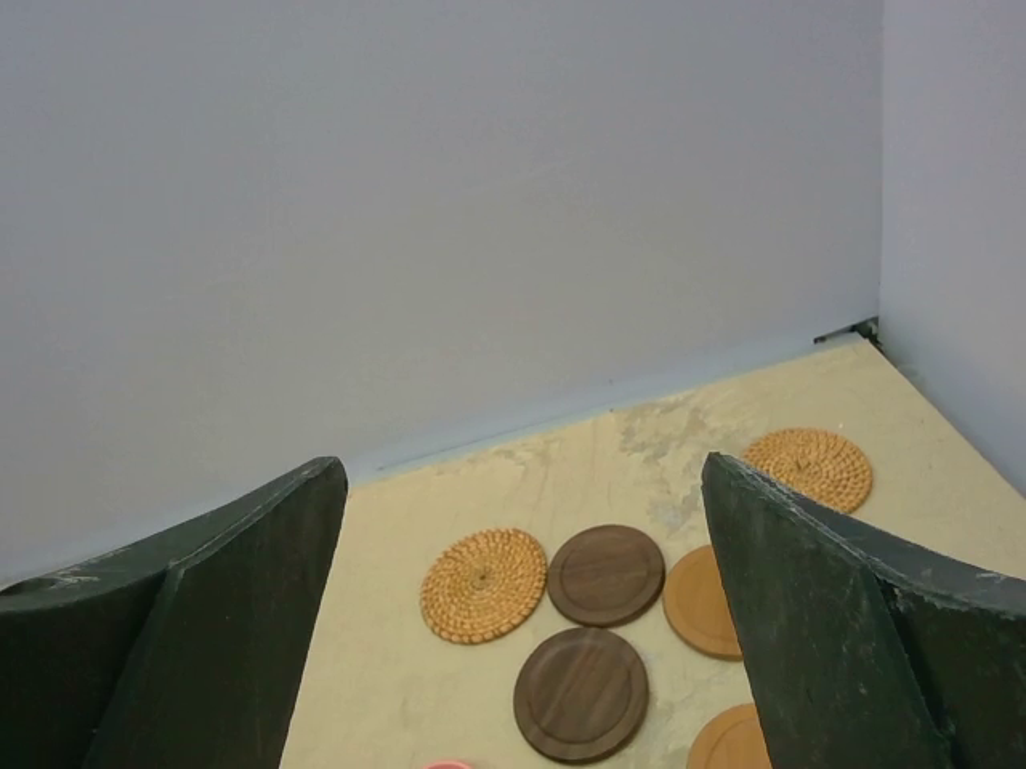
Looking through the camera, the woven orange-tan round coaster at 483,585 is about 50.2 cm away.
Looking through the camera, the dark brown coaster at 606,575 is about 47.1 cm away.
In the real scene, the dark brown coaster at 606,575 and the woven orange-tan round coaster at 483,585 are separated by 10.1 cm, point to point.
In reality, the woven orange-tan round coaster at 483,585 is 10.7 cm wide.
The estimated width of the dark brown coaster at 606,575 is 8.8 cm.
